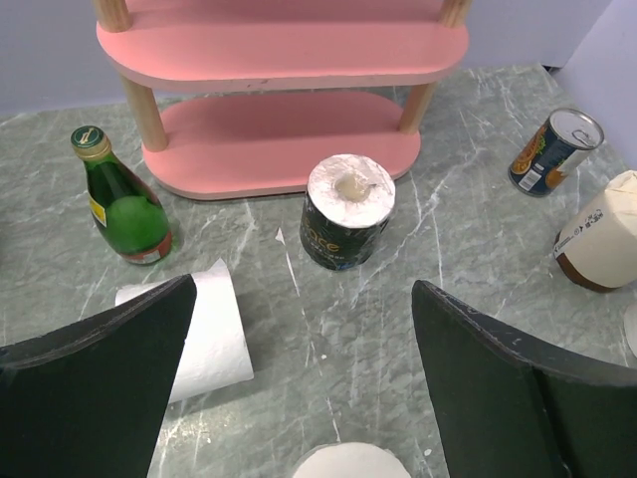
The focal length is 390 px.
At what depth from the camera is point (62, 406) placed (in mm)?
74

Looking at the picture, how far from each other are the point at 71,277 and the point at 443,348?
1.525 ft

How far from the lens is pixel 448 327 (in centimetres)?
10.9

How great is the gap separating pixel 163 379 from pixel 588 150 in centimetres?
57.8

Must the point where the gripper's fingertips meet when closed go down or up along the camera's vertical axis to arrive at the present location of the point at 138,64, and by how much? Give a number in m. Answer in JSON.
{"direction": "up", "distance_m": 0.181}

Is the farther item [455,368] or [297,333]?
[297,333]

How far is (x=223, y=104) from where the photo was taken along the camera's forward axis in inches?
22.64

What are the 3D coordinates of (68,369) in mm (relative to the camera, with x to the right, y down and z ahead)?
(-49, 25, 76)

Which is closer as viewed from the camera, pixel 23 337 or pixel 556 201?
pixel 23 337

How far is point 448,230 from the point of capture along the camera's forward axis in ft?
1.769

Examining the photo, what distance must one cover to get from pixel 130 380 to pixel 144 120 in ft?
1.454

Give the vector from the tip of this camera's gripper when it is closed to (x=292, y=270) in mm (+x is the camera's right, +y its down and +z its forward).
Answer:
(-25, 18, 334)

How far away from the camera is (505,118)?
26.58 inches

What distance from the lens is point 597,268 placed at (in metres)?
0.484

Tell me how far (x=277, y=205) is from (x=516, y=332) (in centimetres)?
45.3

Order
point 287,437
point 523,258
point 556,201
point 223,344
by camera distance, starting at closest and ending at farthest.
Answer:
point 223,344 < point 287,437 < point 523,258 < point 556,201

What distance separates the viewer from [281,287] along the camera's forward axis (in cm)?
47.0

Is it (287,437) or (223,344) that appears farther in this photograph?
(287,437)

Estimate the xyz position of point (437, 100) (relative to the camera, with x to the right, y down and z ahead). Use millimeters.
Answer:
(211, -248, 680)

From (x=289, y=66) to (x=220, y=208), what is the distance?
214 millimetres

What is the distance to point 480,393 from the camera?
0.087 metres

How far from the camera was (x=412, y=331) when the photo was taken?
18.11 inches

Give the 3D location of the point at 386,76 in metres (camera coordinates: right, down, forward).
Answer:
(0.070, -0.168, 0.393)

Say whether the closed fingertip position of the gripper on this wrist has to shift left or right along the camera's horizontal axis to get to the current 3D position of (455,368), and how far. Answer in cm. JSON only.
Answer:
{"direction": "right", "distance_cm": 4.2}

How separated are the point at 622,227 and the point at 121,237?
549mm

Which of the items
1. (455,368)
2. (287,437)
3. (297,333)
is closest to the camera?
(455,368)

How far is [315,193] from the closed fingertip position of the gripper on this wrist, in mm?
277
